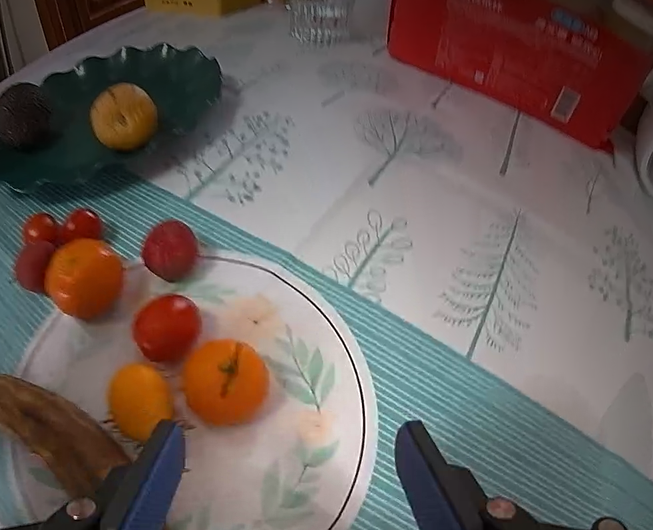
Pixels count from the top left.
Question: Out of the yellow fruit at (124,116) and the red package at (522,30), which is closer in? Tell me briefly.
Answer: The yellow fruit sits closer.

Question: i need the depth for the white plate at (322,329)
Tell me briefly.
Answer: Its depth is about 21.8 centimeters.

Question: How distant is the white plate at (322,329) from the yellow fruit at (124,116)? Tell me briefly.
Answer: Straight line: 21.2 centimeters.

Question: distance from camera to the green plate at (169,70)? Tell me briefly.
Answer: The green plate at (169,70) sits about 36.5 centimeters away.

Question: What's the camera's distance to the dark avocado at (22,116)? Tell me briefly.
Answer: It's 26.5 centimeters away.

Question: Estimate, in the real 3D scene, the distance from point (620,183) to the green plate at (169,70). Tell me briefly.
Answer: roughly 49.2 centimeters

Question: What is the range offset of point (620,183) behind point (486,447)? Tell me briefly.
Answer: by 17.3 centimeters

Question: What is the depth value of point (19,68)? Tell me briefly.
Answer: Estimated at 112.0 centimeters.

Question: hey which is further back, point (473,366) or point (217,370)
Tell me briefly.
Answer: Point (473,366), it's more distant.

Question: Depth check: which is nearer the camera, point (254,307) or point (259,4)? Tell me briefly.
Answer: Point (254,307) is in front.

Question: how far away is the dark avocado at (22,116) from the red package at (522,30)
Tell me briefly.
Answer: About 47.1 centimeters.

